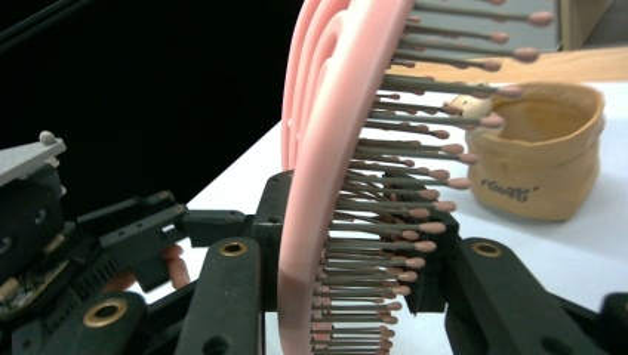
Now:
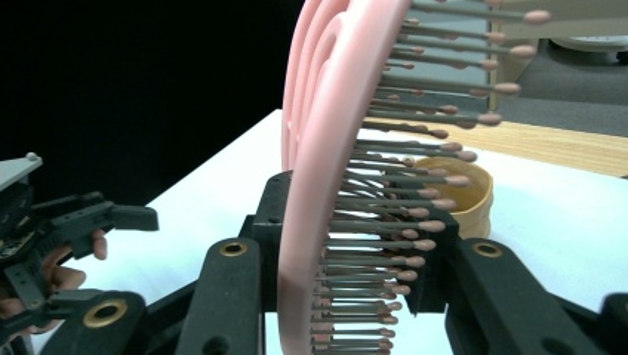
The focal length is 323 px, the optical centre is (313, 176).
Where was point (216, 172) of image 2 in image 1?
[265, 152]
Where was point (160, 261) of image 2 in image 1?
hidden
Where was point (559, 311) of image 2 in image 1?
on the gripper
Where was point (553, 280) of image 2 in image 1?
out of view
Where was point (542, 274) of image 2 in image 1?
out of view
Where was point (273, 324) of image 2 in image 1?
hidden
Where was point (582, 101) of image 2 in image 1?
out of view
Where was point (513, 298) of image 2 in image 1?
on the gripper
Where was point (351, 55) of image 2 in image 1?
moved
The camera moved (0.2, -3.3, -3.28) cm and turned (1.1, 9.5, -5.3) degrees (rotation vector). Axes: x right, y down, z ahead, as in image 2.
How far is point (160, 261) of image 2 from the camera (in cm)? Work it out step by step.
In image 1: hidden, so can't triangulate
Depth ~ 41.1 cm
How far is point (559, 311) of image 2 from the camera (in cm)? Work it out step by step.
In image 1: it moves with the camera, so can't triangulate
Depth ~ 5.3 cm
